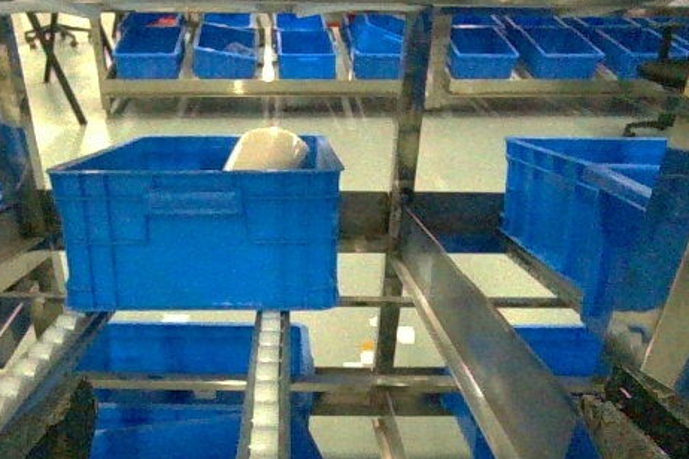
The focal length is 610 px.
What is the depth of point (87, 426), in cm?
9.7
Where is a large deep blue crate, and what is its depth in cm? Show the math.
Position in the image: (169, 230)
Endpoints: (63, 224), (338, 222)
Span in the image = √((338 - 63)² + (224 - 222)²) = 275 px
Real span ≈ 29.9 cm
Depth = focal length × real span / span in the image = 610 × 29.9 / 275 = 66.3 cm
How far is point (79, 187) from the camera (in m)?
0.637
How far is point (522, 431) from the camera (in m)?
0.495
